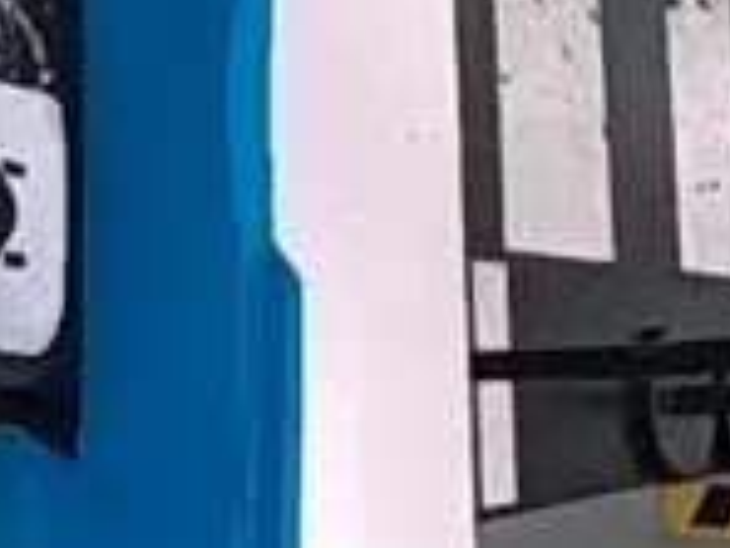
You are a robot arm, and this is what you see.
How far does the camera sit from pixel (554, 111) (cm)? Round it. 207
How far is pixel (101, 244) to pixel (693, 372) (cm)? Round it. 131
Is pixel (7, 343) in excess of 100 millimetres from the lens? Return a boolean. true
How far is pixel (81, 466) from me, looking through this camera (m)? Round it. 0.27
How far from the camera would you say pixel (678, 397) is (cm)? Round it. 228
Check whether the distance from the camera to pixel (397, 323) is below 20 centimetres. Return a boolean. false
